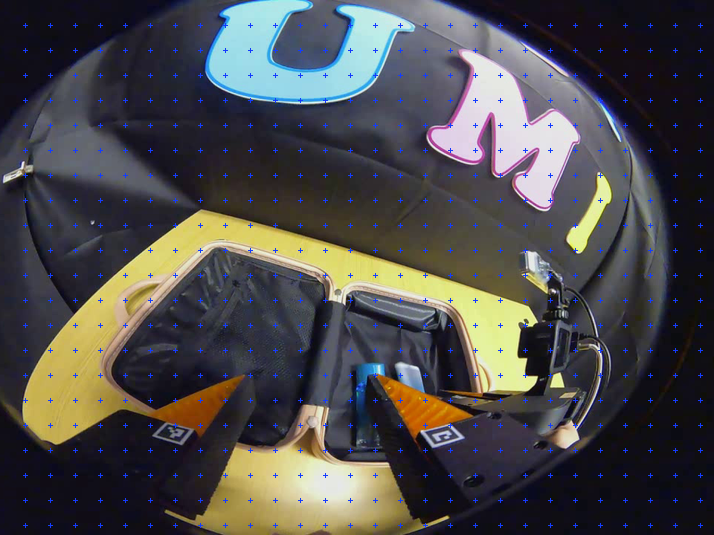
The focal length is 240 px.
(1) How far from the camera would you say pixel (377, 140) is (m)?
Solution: Maybe 0.329 m.
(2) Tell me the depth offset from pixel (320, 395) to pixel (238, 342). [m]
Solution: Just about 0.046 m.
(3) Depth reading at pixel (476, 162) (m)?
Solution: Looks like 0.345 m.
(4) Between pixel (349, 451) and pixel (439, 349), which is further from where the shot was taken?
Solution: Pixel (439, 349), it's more distant.
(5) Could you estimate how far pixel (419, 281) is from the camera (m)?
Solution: The camera is 0.570 m from pixel (419, 281).
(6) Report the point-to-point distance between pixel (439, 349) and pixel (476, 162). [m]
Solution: Best guess: 0.377 m.
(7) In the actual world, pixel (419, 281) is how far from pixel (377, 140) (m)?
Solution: That's roughly 0.377 m.
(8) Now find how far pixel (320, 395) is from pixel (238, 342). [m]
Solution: Straight line: 0.133 m.
